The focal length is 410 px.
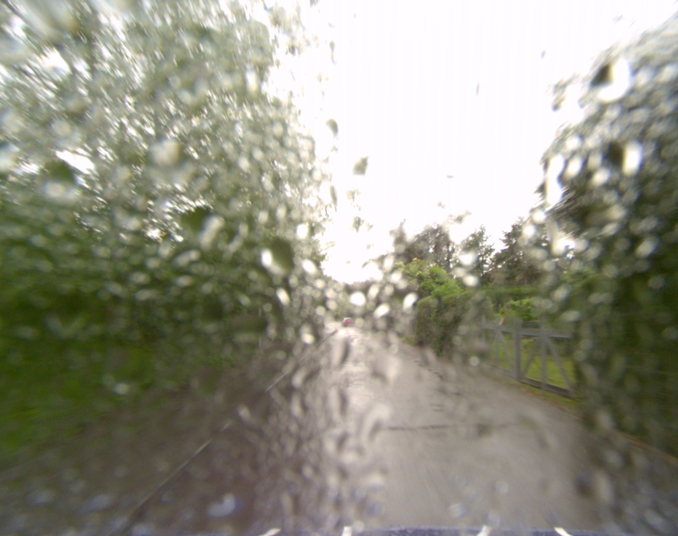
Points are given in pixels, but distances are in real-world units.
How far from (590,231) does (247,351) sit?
11.7 meters

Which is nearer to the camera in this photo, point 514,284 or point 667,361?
point 667,361

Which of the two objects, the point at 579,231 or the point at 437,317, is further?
the point at 437,317

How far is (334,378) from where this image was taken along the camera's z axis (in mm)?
10879

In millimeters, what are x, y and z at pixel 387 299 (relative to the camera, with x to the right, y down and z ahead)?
(4296, 2873, 36148)

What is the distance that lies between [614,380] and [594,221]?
2301 millimetres

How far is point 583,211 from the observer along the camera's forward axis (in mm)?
4246

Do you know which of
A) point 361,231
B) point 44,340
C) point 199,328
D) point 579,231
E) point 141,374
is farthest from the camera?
point 199,328

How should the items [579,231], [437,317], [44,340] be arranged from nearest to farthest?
[579,231] < [44,340] < [437,317]

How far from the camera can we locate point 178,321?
10.0m

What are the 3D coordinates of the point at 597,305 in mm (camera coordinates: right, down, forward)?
(3549, 517, 5521)

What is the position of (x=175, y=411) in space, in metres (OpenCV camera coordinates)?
(-2.71, 2.38, 6.62)

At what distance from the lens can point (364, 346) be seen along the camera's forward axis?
1849 centimetres

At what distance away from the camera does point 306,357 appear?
15.6 meters

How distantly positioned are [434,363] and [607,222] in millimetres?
8804

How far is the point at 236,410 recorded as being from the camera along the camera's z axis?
6871 millimetres

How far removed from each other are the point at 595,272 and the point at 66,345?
7713mm

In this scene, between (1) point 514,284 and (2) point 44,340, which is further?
(1) point 514,284

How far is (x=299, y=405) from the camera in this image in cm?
770

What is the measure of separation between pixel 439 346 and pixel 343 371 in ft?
19.1

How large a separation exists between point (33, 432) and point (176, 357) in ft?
15.5

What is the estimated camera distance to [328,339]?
3006cm

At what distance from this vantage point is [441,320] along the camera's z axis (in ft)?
48.7
